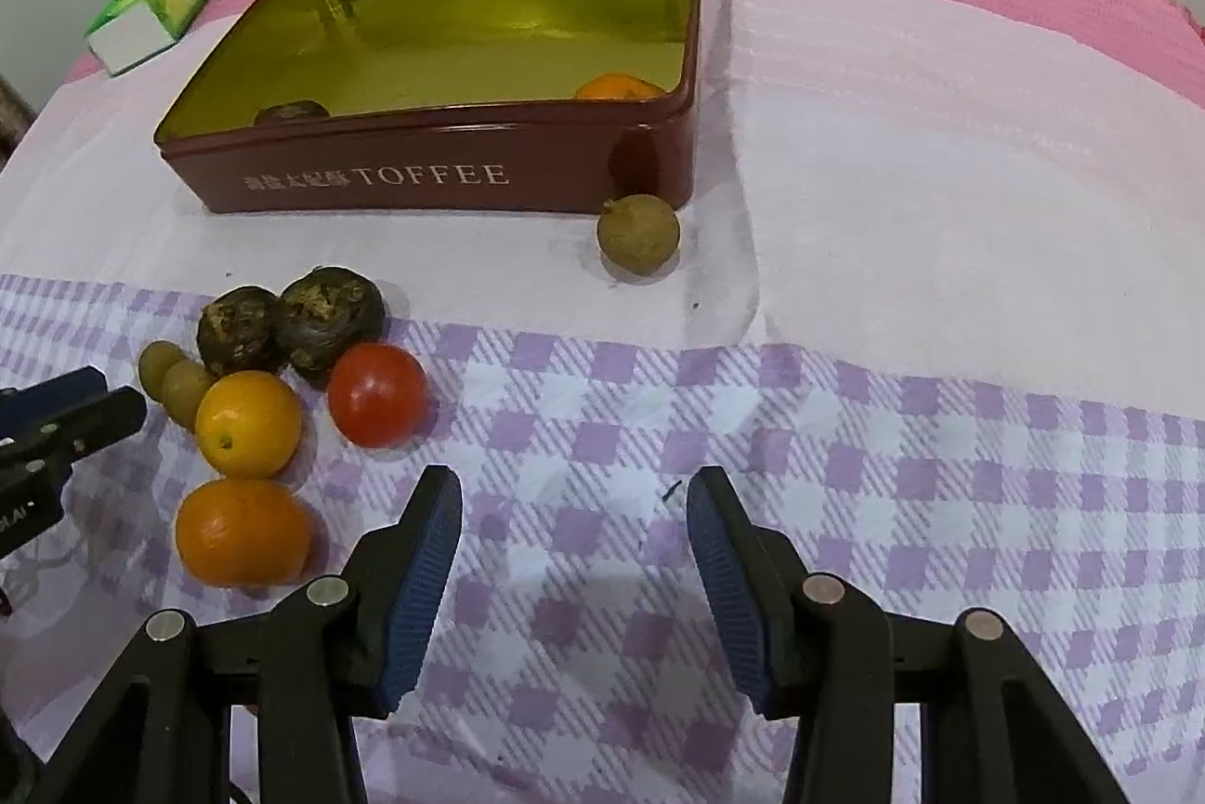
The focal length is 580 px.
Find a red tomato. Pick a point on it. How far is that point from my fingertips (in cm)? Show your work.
Where the fingertips would meet: pixel (577, 492), depth ≈ 12.9 cm
Red tomato: pixel (377, 383), depth ≈ 15.6 cm
Ahead = object depth − fingertip depth = 15.6 − 12.9 = 2.7 cm
Right of the fingertips ≈ -5.7 cm
Down from the fingertips ≈ -2.3 cm
Straight-line distance = √(ahead² + right² + down²) = √(2.7² + (-5.7)² + (-2.3)²) = 6.7 cm
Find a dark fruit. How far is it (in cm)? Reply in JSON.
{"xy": [232, 336], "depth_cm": 17.7}
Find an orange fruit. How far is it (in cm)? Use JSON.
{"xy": [248, 425], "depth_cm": 14.9}
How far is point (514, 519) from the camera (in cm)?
15.8
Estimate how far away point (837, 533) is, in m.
0.138
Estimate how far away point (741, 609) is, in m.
0.079
